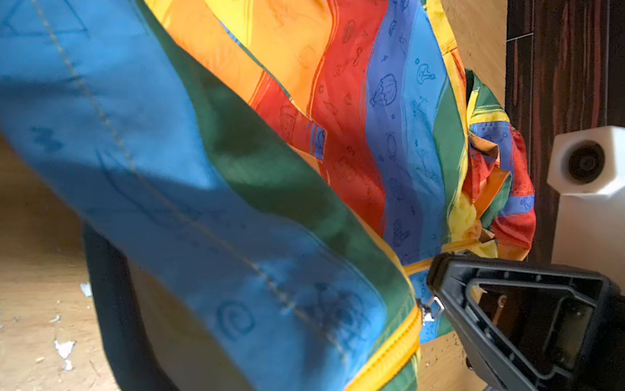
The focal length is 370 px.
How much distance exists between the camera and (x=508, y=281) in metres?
0.17

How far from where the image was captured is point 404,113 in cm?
32.1

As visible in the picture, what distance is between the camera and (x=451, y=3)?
49.8 centimetres

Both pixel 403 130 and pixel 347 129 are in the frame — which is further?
pixel 403 130

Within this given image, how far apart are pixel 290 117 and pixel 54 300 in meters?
0.15

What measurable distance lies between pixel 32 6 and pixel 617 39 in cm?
82.1

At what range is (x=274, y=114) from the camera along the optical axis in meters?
0.22

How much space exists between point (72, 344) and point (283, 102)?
0.16m

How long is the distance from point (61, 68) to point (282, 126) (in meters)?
0.14

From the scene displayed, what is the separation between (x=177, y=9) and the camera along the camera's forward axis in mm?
163

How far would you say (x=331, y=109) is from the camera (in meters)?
0.26

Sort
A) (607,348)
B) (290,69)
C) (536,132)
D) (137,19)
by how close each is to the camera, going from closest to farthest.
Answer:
1. (137,19)
2. (607,348)
3. (290,69)
4. (536,132)

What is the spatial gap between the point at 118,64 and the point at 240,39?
9.6 cm

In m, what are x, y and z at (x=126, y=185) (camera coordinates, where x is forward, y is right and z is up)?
(0.089, -0.045, 0.002)

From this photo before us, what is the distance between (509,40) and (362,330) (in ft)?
2.72

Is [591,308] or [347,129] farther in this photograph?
[347,129]

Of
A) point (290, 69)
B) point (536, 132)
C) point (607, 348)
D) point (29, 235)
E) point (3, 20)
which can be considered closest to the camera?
point (3, 20)

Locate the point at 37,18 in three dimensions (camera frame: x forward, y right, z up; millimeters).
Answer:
(96, -71, 42)

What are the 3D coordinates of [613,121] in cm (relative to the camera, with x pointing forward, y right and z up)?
(64.1, 50.1, 11.3)

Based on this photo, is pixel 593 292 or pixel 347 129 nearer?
pixel 593 292

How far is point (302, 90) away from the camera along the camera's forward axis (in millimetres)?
236

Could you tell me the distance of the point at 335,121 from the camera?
26.6cm

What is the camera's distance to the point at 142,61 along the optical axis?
0.11 meters
